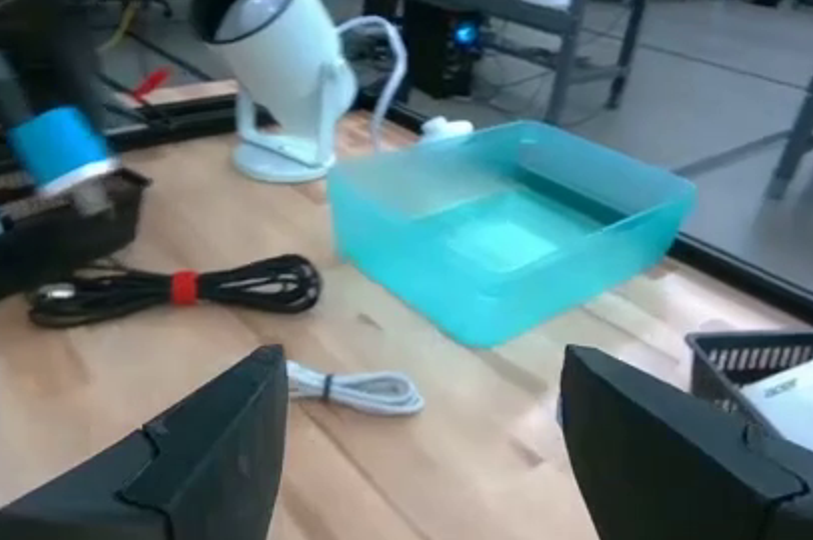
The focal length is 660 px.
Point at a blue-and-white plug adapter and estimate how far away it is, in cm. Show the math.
Position in the image: (61, 149)
Endpoints: (34, 184), (104, 139)
Span in the image = sqrt((104 - 34)^2 + (184 - 139)^2) = 83 px
Physical span ≈ 4.1 cm
Distance from the camera = focal length * physical span / span in the image = 660 * 4.1 / 83 = 32.6 cm
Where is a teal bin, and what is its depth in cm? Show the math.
Position in the image: (501, 221)
Endpoints: (360, 266), (694, 190)
Span in the image = sqrt((694 - 360)^2 + (266 - 190)^2) = 343 px
Physical span ≈ 28.0 cm
Distance from the camera = focal length * physical span / span in the image = 660 * 28.0 / 343 = 53.9 cm
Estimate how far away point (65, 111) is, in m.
0.32
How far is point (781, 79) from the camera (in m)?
4.12
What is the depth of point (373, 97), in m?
0.82
